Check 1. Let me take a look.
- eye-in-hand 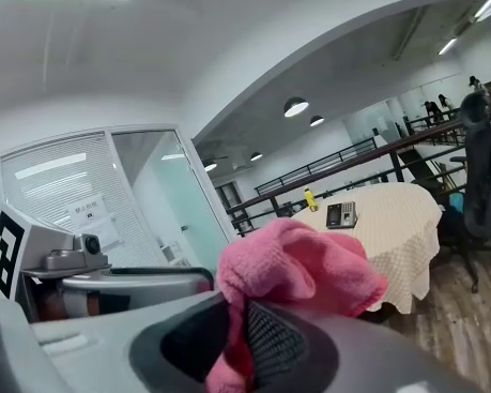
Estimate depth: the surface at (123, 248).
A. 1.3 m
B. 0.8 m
A
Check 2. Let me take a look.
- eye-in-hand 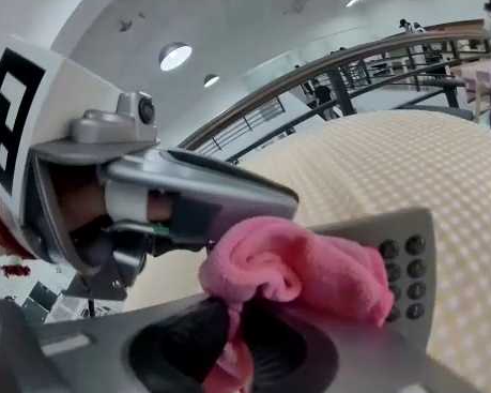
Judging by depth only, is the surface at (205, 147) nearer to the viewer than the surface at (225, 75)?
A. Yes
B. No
B
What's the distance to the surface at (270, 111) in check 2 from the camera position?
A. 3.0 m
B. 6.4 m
B
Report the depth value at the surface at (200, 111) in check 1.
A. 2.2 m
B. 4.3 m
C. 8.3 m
A
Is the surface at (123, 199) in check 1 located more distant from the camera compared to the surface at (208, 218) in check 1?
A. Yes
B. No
B
